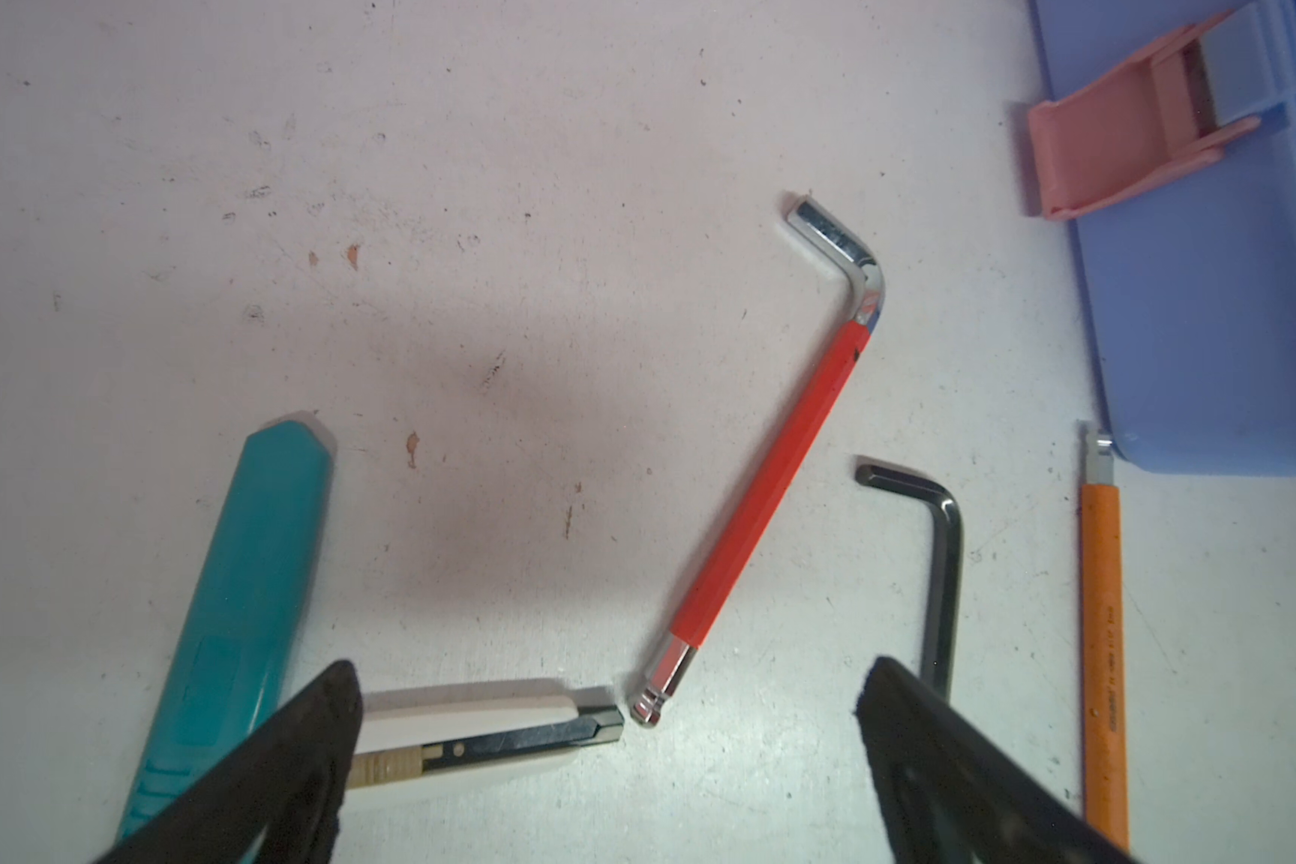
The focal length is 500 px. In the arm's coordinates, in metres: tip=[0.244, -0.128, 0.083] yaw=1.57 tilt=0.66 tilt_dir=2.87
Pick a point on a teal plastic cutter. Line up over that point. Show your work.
Teal plastic cutter: at (248, 587)
Going straight down, the gripper lands at: (555, 609)
Gap right in the image ~ -0.088 m
Gap up in the image ~ 0.012 m
Image right, in the arm's axes = (cos(yaw), sin(yaw)) = (cos(1.57), sin(1.57)) = (0.001, 1.000)
Image up, in the arm's axes = (-sin(yaw), cos(yaw)) = (-1.000, 0.001)
Move = gap right * image right + gap up * image up = -0.088 * (0.001, 1.000) + 0.012 * (-1.000, 0.001) = (-0.012, -0.088) m
Target = tip + move = (0.244, -0.128) + (-0.012, -0.088) = (0.232, -0.216) m
Distance to move = sqrt((-0.012)**2 + (-0.088)**2) = 0.089 m
Lined up before moving (within 0.02 m)? 0.089 >= 0.02, so no
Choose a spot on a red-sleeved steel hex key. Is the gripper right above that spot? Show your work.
Red-sleeved steel hex key: at (769, 493)
Going straight down, the gripper lands at: (555, 609)
Gap right in the image ~ 0.074 m
Gap up in the image ~ 0.035 m
Image right, in the arm's axes = (cos(yaw), sin(yaw)) = (cos(1.57), sin(1.57)) = (0.001, 1.000)
Image up, in the arm's axes = (-sin(yaw), cos(yaw)) = (-1.000, 0.001)
Move = gap right * image right + gap up * image up = 0.074 * (0.001, 1.000) + 0.035 * (-1.000, 0.001) = (-0.035, 0.074) m
Target = tip + move = (0.244, -0.128) + (-0.035, 0.074) = (0.209, -0.054) m
Distance to move = sqrt((-0.035)**2 + 0.074**2) = 0.082 m
Lined up (within 0.02 m)? 0.082 >= 0.02, so no
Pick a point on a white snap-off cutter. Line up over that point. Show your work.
White snap-off cutter: at (490, 724)
Going straight down, the gripper lands at: (555, 609)
Gap right in the image ~ -0.020 m
Gap up in the image ~ -0.030 m
Image right, in the arm's axes = (cos(yaw), sin(yaw)) = (cos(1.57), sin(1.57)) = (0.001, 1.000)
Image up, in the arm's axes = (-sin(yaw), cos(yaw)) = (-1.000, 0.001)
Move = gap right * image right + gap up * image up = -0.020 * (0.001, 1.000) + (-0.030) * (-1.000, 0.001) = (0.030, -0.020) m
Target = tip + move = (0.244, -0.128) + (0.030, -0.020) = (0.274, -0.148) m
Distance to move = sqrt(0.030**2 + (-0.020)**2) = 0.036 m
Lined up before moving (within 0.02 m)? 0.036 >= 0.02, so no
